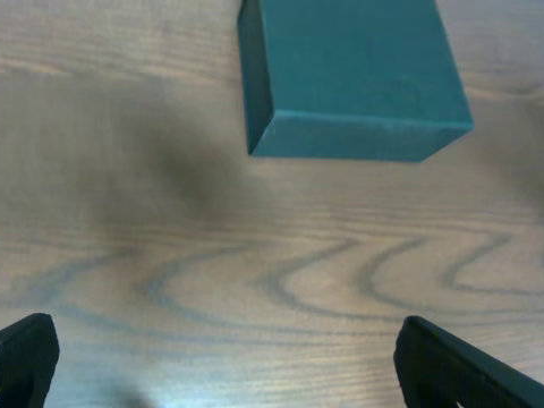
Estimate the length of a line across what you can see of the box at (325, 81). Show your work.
Actual span ≈ 21.2 cm
Edges: (243, 81), (459, 81)
Span in the image = 459 - 243 = 216 px
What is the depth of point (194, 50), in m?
0.411
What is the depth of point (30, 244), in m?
0.313
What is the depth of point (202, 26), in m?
0.424
